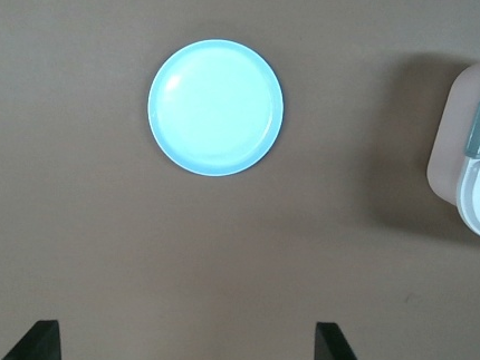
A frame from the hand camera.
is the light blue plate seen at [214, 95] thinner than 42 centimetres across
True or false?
True.
